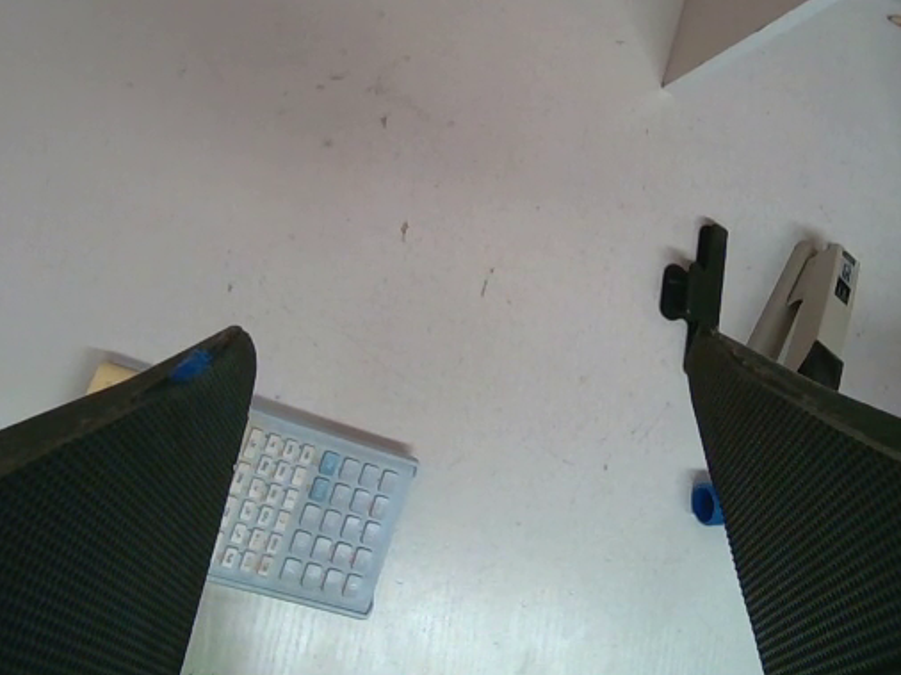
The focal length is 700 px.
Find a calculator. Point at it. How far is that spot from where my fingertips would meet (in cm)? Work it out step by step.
Where the fingertips would meet: at (469, 343), depth ≈ 14.9 cm
Calculator: at (317, 496), depth ≈ 34.5 cm
Ahead = object depth - fingertip depth = 34.5 - 14.9 = 19.6 cm
Right of the fingertips ≈ -7.7 cm
Down from the fingertips ≈ 9.9 cm
Distance = √(ahead² + right² + down²) = √(19.6² + (-7.7)² + 9.9²) = 23.3 cm
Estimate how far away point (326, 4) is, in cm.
39.2
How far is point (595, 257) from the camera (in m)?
0.432
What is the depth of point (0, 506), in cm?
6.9
